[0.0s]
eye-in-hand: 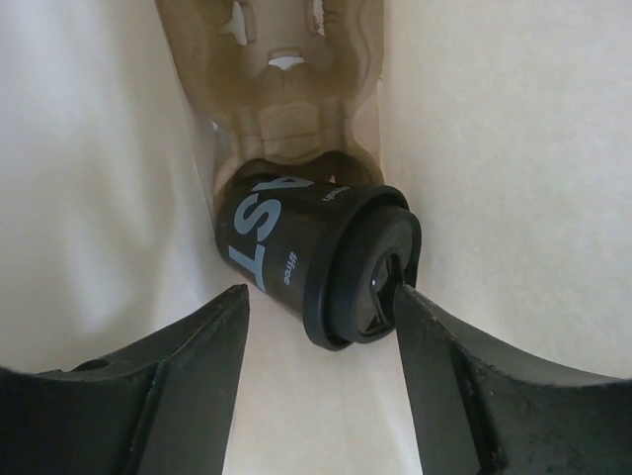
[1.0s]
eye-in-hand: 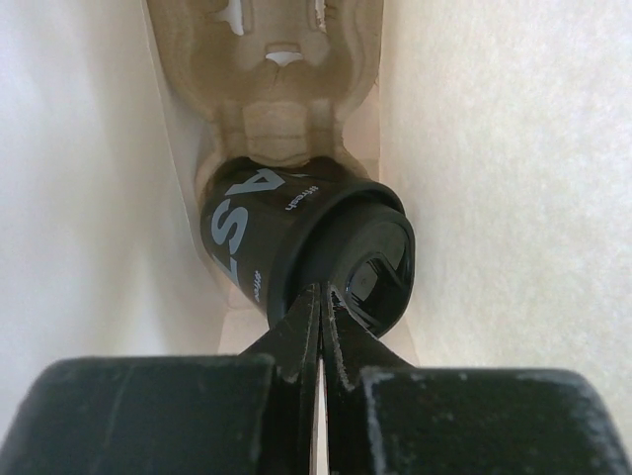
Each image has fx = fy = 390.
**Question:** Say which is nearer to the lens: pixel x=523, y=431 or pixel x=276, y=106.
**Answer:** pixel x=523, y=431

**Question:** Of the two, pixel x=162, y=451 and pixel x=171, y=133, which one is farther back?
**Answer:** pixel x=171, y=133

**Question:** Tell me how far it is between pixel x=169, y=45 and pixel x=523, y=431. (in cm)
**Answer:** 25.8

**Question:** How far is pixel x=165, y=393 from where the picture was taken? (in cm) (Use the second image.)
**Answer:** 3.2

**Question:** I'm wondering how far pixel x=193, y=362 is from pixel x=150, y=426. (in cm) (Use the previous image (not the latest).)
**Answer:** 2.2

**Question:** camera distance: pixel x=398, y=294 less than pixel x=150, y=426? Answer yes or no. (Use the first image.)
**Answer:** No

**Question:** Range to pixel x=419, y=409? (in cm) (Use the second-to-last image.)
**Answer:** 11.1

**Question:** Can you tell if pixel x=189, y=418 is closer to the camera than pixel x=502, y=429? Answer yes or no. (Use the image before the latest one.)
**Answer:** No

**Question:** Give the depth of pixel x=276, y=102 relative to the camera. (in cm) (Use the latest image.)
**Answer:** 25.5

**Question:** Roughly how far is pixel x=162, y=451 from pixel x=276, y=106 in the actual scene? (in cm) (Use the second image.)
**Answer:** 24.9

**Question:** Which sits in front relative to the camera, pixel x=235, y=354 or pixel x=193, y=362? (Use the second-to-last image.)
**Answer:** pixel x=193, y=362

